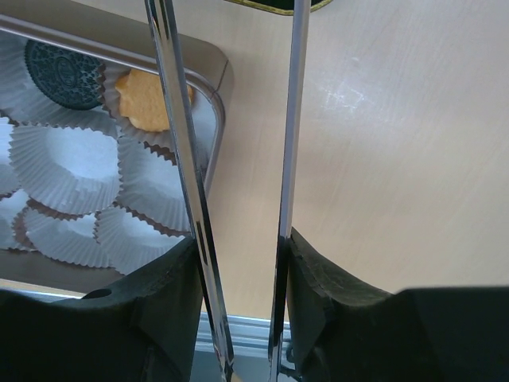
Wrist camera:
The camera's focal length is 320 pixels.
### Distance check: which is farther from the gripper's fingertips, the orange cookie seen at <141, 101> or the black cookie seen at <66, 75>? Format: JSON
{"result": "black cookie"}

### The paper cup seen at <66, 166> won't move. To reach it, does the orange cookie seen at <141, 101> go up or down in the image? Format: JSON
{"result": "down"}

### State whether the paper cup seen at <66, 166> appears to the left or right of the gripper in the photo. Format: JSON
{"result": "left"}

